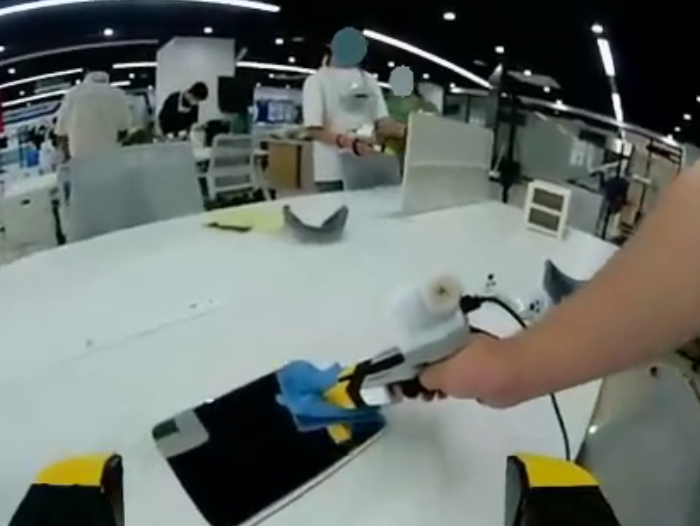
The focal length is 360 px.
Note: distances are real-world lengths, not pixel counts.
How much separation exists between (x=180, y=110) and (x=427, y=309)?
164.22 inches

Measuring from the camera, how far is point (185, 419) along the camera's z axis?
352mm

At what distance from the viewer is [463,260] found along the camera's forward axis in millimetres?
929

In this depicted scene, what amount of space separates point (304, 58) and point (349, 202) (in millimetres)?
5456

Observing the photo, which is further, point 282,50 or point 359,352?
point 282,50

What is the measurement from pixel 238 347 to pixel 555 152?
646.8 cm

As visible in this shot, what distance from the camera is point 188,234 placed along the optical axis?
0.938 metres

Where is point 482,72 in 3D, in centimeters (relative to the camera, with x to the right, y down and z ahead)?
(236.1, -333.0, 540.1)

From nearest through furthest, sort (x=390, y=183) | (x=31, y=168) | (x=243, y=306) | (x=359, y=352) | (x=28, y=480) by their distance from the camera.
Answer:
(x=28, y=480)
(x=359, y=352)
(x=243, y=306)
(x=390, y=183)
(x=31, y=168)

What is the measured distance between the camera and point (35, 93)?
3862 millimetres

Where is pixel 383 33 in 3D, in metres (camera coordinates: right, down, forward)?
(0.616, -3.588, 4.832)

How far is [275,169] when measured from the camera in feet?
16.003

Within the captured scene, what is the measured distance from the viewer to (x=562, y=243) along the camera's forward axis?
126.3cm

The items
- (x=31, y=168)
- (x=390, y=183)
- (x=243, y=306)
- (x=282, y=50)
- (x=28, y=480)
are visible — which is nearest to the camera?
(x=28, y=480)

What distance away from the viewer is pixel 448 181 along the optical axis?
1.450 metres

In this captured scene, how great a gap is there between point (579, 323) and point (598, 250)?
137.6 centimetres

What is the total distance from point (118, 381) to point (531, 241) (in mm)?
1291

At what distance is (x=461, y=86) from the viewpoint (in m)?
5.638

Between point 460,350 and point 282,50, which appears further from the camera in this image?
point 282,50

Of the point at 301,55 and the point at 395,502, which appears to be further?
the point at 301,55

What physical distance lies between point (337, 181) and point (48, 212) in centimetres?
209.7

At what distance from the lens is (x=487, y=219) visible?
1.420m

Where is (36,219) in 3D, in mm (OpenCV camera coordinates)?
(-2206, -392, 1865)
